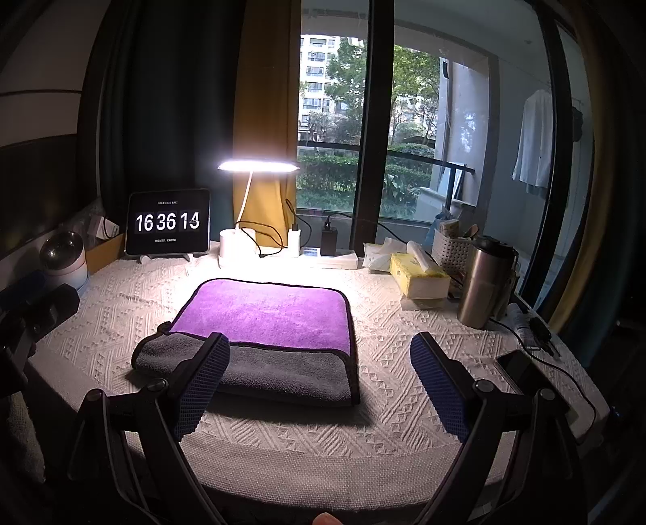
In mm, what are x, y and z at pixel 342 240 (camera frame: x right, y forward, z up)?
(85, 925, 87)

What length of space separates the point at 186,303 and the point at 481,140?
2.566 metres

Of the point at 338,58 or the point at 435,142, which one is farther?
the point at 435,142

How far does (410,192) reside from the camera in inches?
97.47

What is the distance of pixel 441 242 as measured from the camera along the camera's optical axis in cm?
57.4

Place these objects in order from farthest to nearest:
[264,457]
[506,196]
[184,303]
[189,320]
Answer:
[506,196] > [184,303] > [189,320] > [264,457]

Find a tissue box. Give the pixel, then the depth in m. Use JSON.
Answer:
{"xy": [418, 275], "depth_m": 0.443}

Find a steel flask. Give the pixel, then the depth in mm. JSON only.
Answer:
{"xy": [485, 283], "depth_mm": 367}

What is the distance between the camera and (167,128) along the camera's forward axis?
1.725 feet

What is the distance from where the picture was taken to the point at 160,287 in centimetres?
45.3

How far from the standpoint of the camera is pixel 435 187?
7.692 ft

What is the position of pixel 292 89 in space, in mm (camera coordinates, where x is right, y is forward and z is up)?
(-64, 474, 407)

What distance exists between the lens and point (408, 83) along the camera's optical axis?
74.72 inches

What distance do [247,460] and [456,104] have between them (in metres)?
3.086

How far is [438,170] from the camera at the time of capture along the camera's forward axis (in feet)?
7.116

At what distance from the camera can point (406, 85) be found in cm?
191.1

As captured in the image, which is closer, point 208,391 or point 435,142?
point 208,391

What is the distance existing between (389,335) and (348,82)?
0.908 metres

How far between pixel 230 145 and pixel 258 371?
1.781 ft

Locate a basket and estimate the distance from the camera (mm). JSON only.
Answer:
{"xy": [450, 250], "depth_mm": 550}
